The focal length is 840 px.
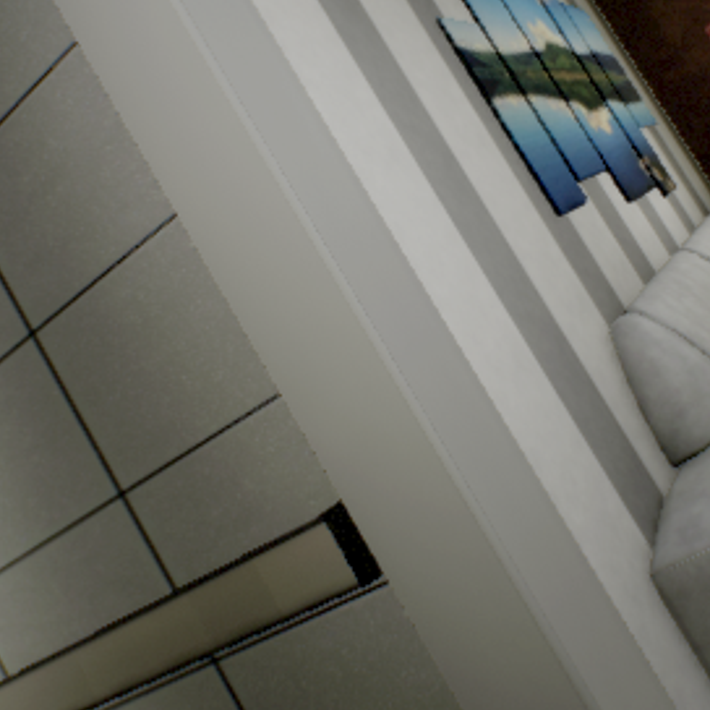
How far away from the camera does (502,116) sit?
9.97 ft

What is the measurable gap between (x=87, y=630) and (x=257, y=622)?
2.17 ft

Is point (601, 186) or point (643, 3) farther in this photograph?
point (643, 3)

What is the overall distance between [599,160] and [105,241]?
8.14 ft

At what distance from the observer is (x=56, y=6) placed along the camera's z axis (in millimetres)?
2009

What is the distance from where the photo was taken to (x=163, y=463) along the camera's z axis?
2249 millimetres

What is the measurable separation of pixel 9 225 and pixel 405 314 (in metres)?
1.12

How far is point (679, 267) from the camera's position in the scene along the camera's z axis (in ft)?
11.5

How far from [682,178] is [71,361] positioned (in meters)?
4.21

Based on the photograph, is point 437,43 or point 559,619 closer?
point 559,619

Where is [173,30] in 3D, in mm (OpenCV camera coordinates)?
(-395, -728, 1821)

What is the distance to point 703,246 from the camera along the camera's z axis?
3944mm

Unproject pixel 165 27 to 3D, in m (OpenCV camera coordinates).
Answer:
(-0.41, -0.74, 1.83)

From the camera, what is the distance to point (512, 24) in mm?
3759

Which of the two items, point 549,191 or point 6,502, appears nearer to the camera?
point 6,502

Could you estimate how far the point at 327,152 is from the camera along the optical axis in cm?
197

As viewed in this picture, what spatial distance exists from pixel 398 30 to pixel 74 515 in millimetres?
1790

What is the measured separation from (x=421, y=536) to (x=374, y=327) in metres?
0.46

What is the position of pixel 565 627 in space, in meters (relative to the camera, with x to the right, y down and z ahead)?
(0.45, 0.56, 1.82)

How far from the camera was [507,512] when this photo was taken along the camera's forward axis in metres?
1.86

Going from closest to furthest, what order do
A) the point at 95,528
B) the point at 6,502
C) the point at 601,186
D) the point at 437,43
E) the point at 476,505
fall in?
the point at 476,505 < the point at 95,528 < the point at 6,502 < the point at 437,43 < the point at 601,186

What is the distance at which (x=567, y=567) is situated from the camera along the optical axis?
194 cm

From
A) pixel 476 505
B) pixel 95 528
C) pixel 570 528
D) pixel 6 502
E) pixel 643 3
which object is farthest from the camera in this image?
pixel 643 3
